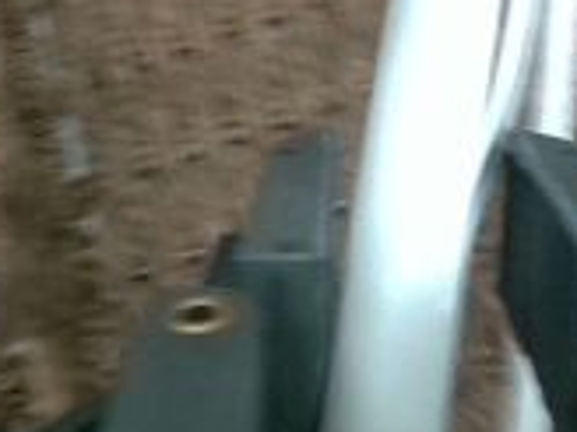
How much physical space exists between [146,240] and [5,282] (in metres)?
0.04

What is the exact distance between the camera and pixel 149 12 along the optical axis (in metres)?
0.20

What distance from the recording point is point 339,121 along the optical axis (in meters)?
0.19

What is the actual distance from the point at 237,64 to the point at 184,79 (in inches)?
0.54

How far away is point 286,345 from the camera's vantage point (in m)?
0.08

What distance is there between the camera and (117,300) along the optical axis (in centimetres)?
18.6

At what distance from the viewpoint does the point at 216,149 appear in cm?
19.0

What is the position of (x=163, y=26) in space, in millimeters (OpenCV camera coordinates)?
(-32, -49, 195)

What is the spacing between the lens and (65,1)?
0.650 feet

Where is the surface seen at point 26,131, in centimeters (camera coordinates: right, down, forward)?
(-6.0, -2.0, 18.2)

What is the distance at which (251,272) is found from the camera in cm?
8.0

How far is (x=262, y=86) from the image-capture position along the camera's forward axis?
0.629 feet

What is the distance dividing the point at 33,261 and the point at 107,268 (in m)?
0.03

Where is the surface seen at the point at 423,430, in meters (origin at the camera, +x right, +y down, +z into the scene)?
(0.015, 0.023, 0.083)

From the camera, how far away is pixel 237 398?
0.06m
